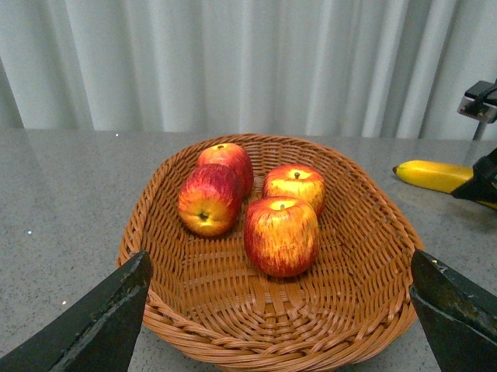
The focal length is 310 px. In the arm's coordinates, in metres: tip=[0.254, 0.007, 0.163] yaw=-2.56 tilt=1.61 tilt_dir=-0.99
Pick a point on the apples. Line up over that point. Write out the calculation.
Apples: pixel (281, 236)
Where the gripper would land: below the picture
Gap right in the picture ≈ 0.021 m
Gap up in the picture ≈ 0.127 m
Picture right, in the arm's axes = (cos(yaw), sin(yaw)) = (cos(-2.56), sin(-2.56)) = (-0.836, -0.549)
Picture up, in the arm's axes = (-sin(yaw), cos(yaw)) = (0.549, -0.836)
Move = gap right × picture right + gap up × picture up = 0.021 × (-0.836, -0.549) + 0.127 × (0.549, -0.836) = (0.052, -0.118) m
New position = tip + move = (0.254, 0.007) + (0.052, -0.118) = (0.306, -0.111) m
Distance to move = √(0.052² + (-0.118)²) = 0.129 m
Lined up before the move (within 0.02 m)? 0.129 ≥ 0.02, so no
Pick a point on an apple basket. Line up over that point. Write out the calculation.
Apple basket: pixel (365, 232)
Where the gripper would land: below the picture
Gap right in the picture ≈ 0.108 m
Gap up in the picture ≈ 0.164 m
Picture right, in the arm's axes = (cos(yaw), sin(yaw)) = (cos(-2.56), sin(-2.56)) = (-0.836, -0.549)
Picture up, in the arm's axes = (-sin(yaw), cos(yaw)) = (0.549, -0.836)
Move = gap right × picture right + gap up × picture up = 0.108 × (-0.836, -0.549) + 0.164 × (0.549, -0.836) = (0.000, -0.196) m
New position = tip + move = (0.254, 0.007) + (0.000, -0.196) = (0.254, -0.189) m
Distance to move = √(0.000² + (-0.196)²) = 0.196 m
Lined up before the move (within 0.02 m)? 0.196 ≥ 0.02, so no
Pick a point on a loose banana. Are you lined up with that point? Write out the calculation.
Loose banana: pixel (435, 175)
Where the gripper would land: below the picture
Gap right in the picture ≈ 0.264 m
Gap up in the picture ≈ 0.320 m
Picture right, in the arm's axes = (cos(yaw), sin(yaw)) = (cos(-2.56), sin(-2.56)) = (-0.836, -0.549)
Picture up, in the arm's axes = (-sin(yaw), cos(yaw)) = (0.549, -0.836)
Move = gap right × picture right + gap up × picture up = 0.264 × (-0.836, -0.549) + 0.320 × (0.549, -0.836) = (-0.045, -0.412) m
New position = tip + move = (0.254, 0.007) + (-0.045, -0.412) = (0.209, -0.405) m
Distance to move = √((-0.045)² + (-0.412)²) = 0.414 m
Lined up (within 0.02 m)? 0.414 ≥ 0.02, so no
